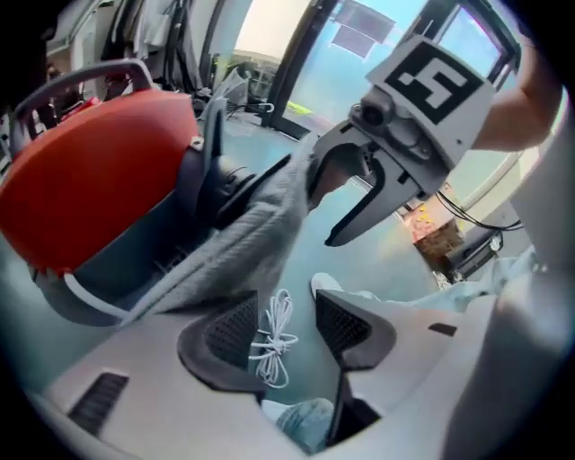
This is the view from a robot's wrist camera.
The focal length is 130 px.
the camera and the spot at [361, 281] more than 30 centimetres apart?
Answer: Yes.
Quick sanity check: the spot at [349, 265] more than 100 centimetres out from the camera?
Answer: No.
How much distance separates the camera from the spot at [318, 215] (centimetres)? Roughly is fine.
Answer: Maybe 72 centimetres.
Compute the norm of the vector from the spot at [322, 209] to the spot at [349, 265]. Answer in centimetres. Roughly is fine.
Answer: My estimate is 34 centimetres.
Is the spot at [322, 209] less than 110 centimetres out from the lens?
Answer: Yes.
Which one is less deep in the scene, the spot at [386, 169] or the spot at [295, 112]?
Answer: The spot at [386, 169] is closer to the camera.
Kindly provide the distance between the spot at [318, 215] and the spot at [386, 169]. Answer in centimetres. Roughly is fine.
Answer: Approximately 64 centimetres.
